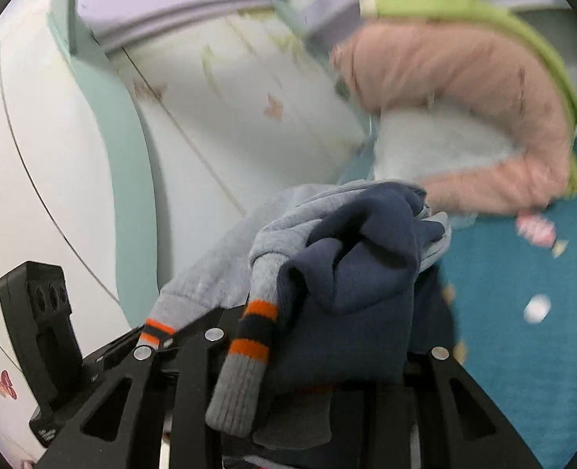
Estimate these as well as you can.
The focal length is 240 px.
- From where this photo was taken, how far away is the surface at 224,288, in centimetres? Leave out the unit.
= 16.3
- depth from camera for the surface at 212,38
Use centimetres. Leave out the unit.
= 56.8
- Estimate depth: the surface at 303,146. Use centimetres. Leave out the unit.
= 76.4
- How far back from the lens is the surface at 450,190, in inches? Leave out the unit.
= 15.8
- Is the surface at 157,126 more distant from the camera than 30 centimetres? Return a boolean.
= true
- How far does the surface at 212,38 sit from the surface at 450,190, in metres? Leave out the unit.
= 0.822
